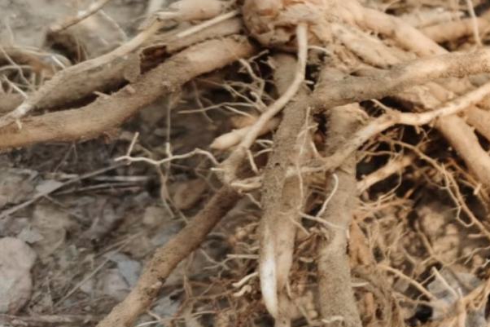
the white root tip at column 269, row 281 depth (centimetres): 29
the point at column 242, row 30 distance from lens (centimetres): 33
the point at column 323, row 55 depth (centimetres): 33
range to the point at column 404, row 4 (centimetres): 37
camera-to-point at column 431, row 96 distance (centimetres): 32
